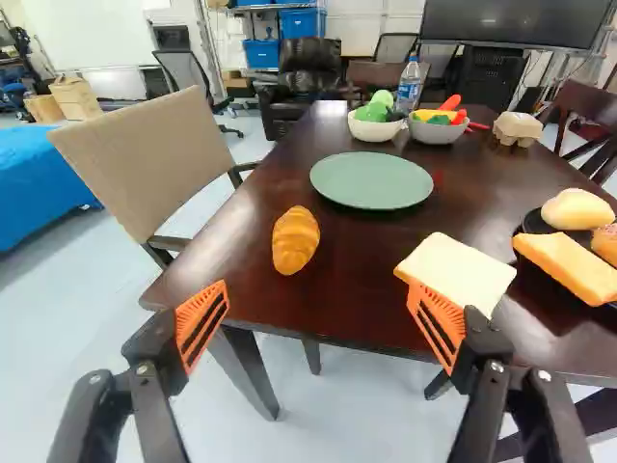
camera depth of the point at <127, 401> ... 10.5cm.
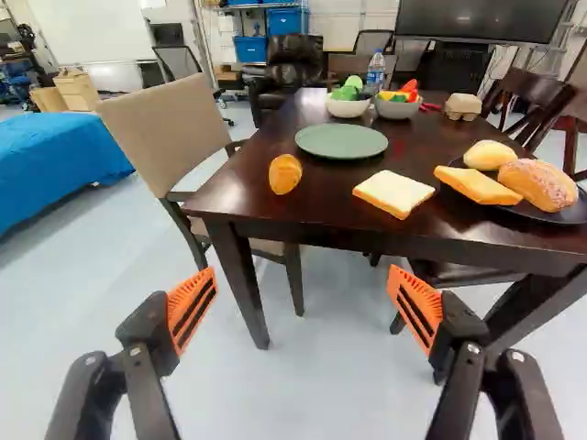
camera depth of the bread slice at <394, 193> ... 39.4cm.
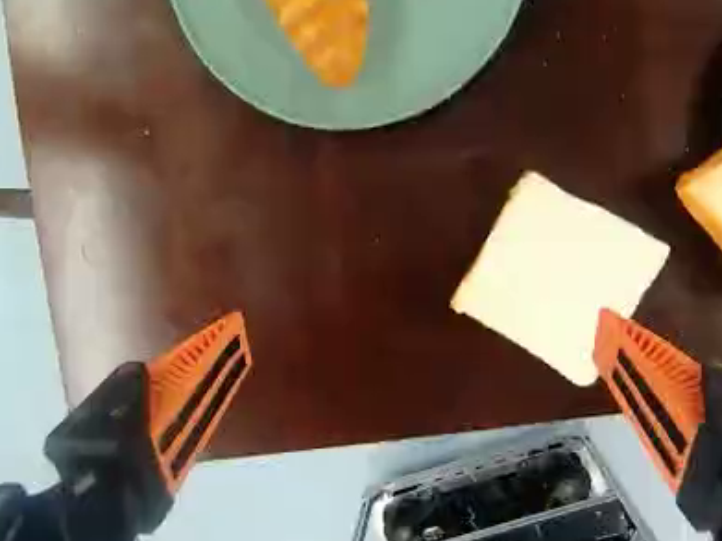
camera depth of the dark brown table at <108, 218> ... 35.7cm.
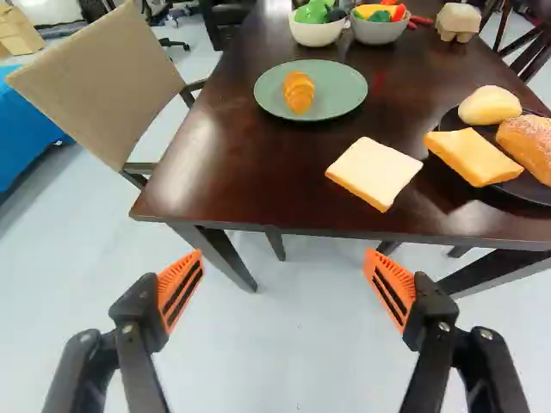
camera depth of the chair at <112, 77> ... 54.3cm.
